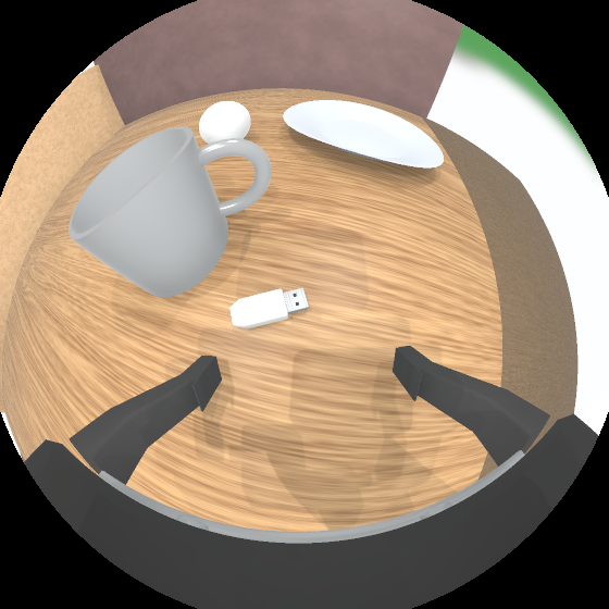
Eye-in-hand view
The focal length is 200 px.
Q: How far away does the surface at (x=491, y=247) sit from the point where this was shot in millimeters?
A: 1138 mm
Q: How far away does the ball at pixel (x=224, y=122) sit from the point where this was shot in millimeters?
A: 127 mm
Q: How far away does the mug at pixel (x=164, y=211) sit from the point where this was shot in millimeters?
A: 65 mm
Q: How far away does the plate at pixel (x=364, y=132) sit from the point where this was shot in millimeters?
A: 189 mm
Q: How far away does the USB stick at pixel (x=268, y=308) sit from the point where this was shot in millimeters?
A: 105 mm
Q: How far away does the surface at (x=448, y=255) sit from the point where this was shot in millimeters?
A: 136 mm
